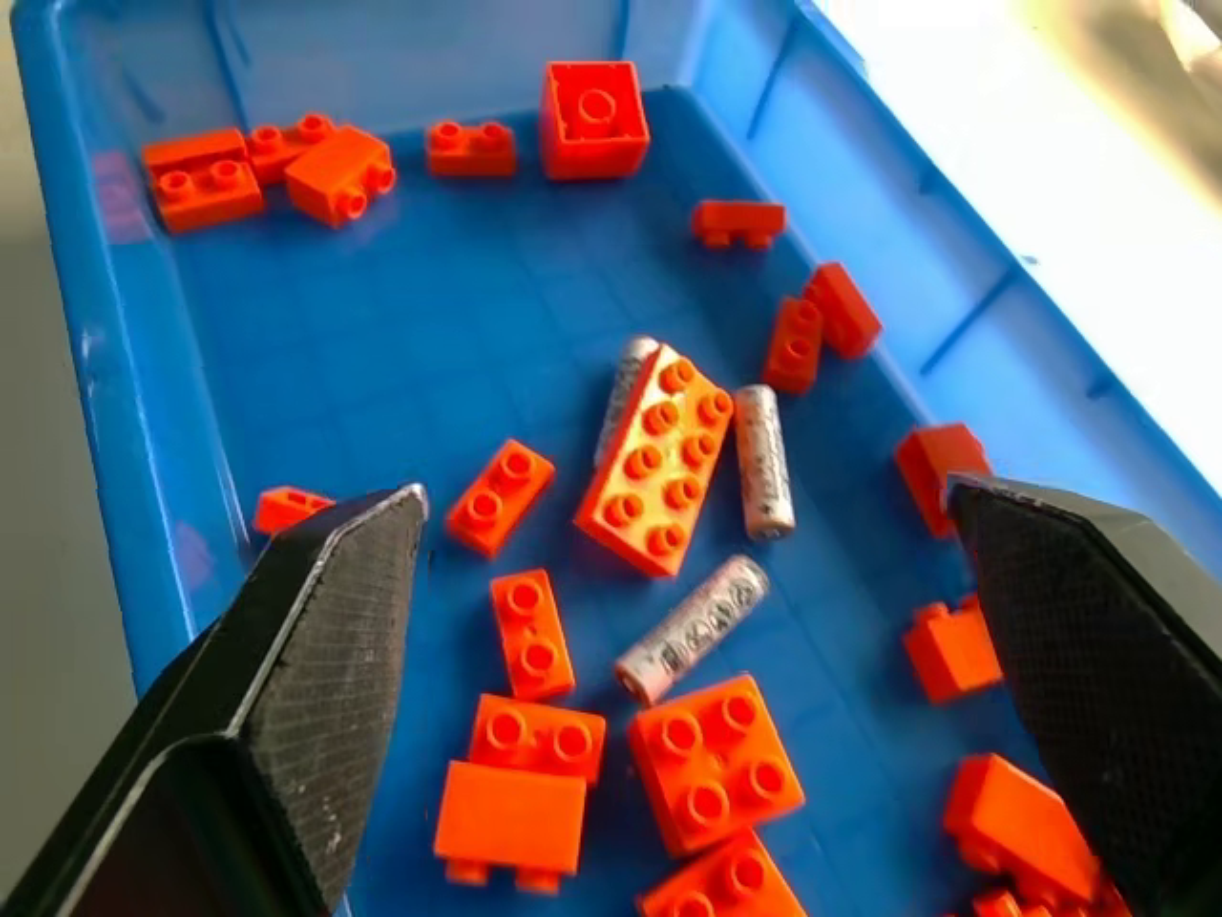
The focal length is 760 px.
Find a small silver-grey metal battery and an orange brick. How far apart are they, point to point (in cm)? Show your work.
Small silver-grey metal battery: at (722, 600), depth ≈ 19.2 cm
Orange brick: at (642, 501), depth ≈ 19.3 cm
Gap across the image ≈ 3.2 cm
Depth gap = 19.3 − 19.2 = 0.1 cm
Distance = √(gap across the image² + depth gap²) = √(3.2² + 0.1²) = 3.2 cm
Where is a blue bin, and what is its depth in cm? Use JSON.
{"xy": [264, 352], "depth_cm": 21.7}
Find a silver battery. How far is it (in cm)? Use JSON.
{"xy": [638, 348], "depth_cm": 22.2}
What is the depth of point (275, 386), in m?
0.212
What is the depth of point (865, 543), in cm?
21.9
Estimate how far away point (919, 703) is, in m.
0.197
